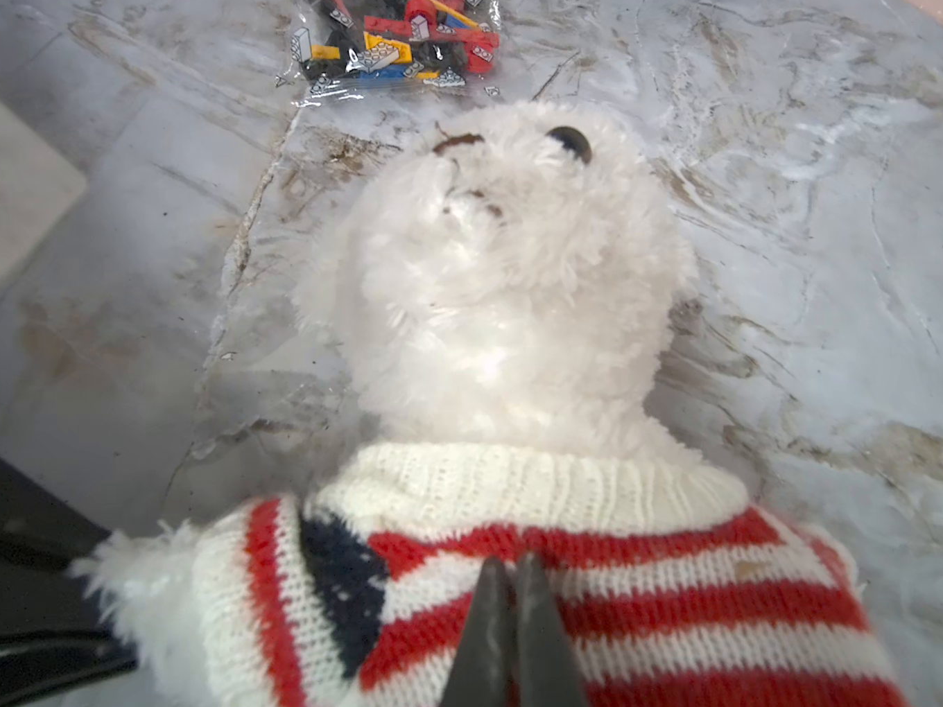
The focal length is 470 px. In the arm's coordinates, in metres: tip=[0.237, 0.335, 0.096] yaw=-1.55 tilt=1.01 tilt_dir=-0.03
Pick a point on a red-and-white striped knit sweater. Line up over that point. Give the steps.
Red-and-white striped knit sweater: at (710, 606)
Spot straight below the gripper: (485, 595)
Error right in the image ≈ 0.039 m
Error up in the image ≈ -0.004 m
Image right, in the arm's axes = (cos(yaw), sin(yaw)) = (cos(-1.55), sin(-1.55)) = (0.021, -1.000)
Image up, in the arm's axes = (-sin(yaw), cos(yaw)) = (1.000, 0.021)
Move = error right × image right + error up × image up = 0.039 × (0.021, -1.000) + (-0.004) × (1.000, 0.021) = (-0.003, -0.039) m
New position = tip + move = (0.237, 0.335) + (-0.003, -0.039) = (0.234, 0.296) m
Distance to move = √((-0.003)² + (-0.039)²) = 0.039 m
Lined up to begin with (within 0.02 m)? 0.039 ≥ 0.02, so no
